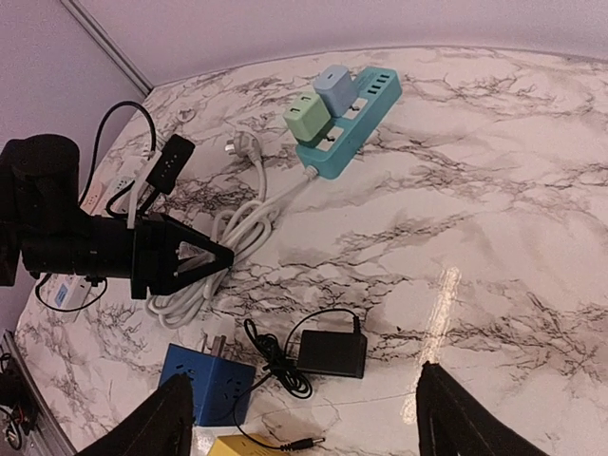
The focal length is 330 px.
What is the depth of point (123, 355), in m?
0.350
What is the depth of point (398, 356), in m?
0.236
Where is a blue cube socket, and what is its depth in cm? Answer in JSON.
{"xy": [334, 147], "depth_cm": 33.2}
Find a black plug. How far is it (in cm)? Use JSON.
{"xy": [328, 353], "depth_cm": 23.6}
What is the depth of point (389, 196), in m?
0.310
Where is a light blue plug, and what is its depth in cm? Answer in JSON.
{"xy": [334, 85], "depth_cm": 32.0}
